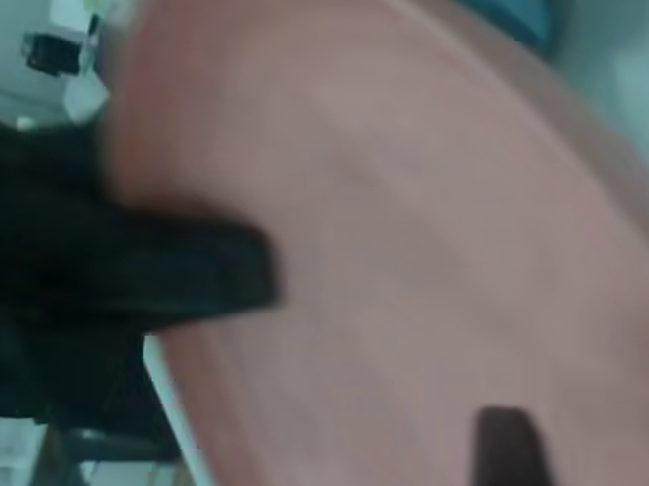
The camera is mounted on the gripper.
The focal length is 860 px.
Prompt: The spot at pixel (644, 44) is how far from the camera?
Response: Looks like 352 mm.

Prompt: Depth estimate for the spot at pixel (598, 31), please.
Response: 378 mm, roughly.

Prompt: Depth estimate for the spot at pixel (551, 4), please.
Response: It's about 393 mm away.

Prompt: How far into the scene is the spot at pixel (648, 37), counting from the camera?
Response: Estimated at 352 mm.

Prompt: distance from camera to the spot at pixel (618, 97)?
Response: Estimated at 361 mm.

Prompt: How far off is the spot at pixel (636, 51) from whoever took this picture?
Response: It's 356 mm away.

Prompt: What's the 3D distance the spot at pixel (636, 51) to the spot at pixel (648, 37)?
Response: Estimated: 7 mm.

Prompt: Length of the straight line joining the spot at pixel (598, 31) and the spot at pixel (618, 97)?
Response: About 36 mm.

